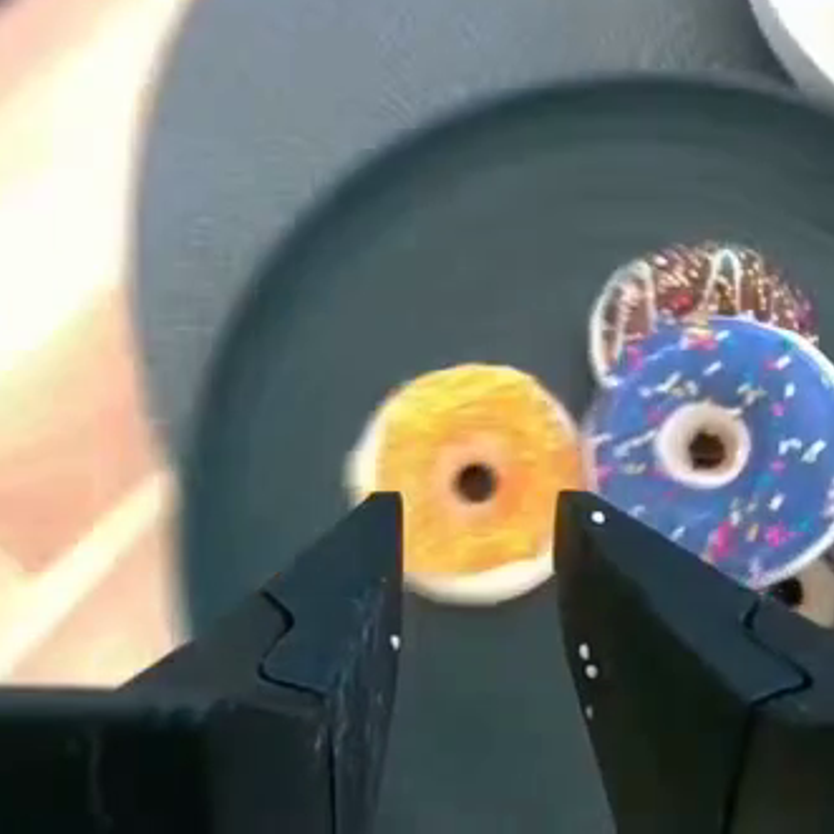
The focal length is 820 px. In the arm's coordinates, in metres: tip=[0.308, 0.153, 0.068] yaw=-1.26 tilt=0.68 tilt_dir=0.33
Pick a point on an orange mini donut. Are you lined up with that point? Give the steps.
Orange mini donut: at (467, 444)
Going straight down, the gripper lands at: (442, 570)
Gap right in the picture ≈ 0.004 m
Gap up in the picture ≈ 0.024 m
Picture right, in the arm's axes = (cos(yaw), sin(yaw)) = (cos(-1.26), sin(-1.26)) = (0.306, -0.952)
Picture up, in the arm's axes = (-sin(yaw), cos(yaw)) = (0.952, 0.306)
Move = gap right × picture right + gap up × picture up = 0.004 × (0.306, -0.952) + 0.024 × (0.952, 0.306) = (0.024, 0.004) m
Target = tip + move = (0.308, 0.153) + (0.024, 0.004) = (0.332, 0.157) m
Distance to move = √(0.024² + 0.004²) = 0.024 m
Lined up (within 0.02 m)? 0.024 ≥ 0.02, so no
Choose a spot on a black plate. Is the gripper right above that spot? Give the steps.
Black plate: at (439, 270)
Going straight down, the gripper lands at: (442, 570)
Gap right in the picture ≈ 0.001 m
Gap up in the picture ≈ 0.067 m
Picture right, in the arm's axes = (cos(yaw), sin(yaw)) = (cos(-1.26), sin(-1.26)) = (0.306, -0.952)
Picture up, in the arm's axes = (-sin(yaw), cos(yaw)) = (0.952, 0.306)
Move = gap right × picture right + gap up × picture up = 0.001 × (0.306, -0.952) + 0.067 × (0.952, 0.306) = (0.064, 0.020) m
Target = tip + move = (0.308, 0.153) + (0.064, 0.020) = (0.372, 0.173) m
Distance to move = √(0.064² + 0.020²) = 0.067 m
Lined up (within 0.02 m)? 0.067 ≥ 0.02, so no
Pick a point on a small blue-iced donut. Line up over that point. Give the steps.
Small blue-iced donut: at (724, 422)
Going straight down, the gripper lands at: (442, 570)
Gap right in the picture ≈ 0.048 m
Gap up in the picture ≈ 0.023 m
Picture right, in the arm's axes = (cos(yaw), sin(yaw)) = (cos(-1.26), sin(-1.26)) = (0.306, -0.952)
Picture up, in the arm's axes = (-sin(yaw), cos(yaw)) = (0.952, 0.306)
Move = gap right × picture right + gap up × picture up = 0.048 × (0.306, -0.952) + 0.023 × (0.952, 0.306) = (0.037, -0.039) m
Target = tip + move = (0.308, 0.153) + (0.037, -0.039) = (0.345, 0.114) m
Distance to move = √(0.037² + (-0.039)²) = 0.054 m
Lined up before moving (within 0.02 m)? 0.054 ≥ 0.02, so no
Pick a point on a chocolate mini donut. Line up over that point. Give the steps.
Chocolate mini donut: at (709, 278)
Going straight down, the gripper lands at: (442, 570)
Gap right in the picture ≈ 0.057 m
Gap up in the picture ≈ 0.060 m
Picture right, in the arm's axes = (cos(yaw), sin(yaw)) = (cos(-1.26), sin(-1.26)) = (0.306, -0.952)
Picture up, in the arm's axes = (-sin(yaw), cos(yaw)) = (0.952, 0.306)
Move = gap right × picture right + gap up × picture up = 0.057 × (0.306, -0.952) + 0.060 × (0.952, 0.306) = (0.075, -0.036) m
Target = tip + move = (0.308, 0.153) + (0.075, -0.036) = (0.383, 0.117) m
Distance to move = √(0.075² + (-0.036)²) = 0.083 m
Lined up before moving (within 0.02 m)? 0.083 ≥ 0.02, so no
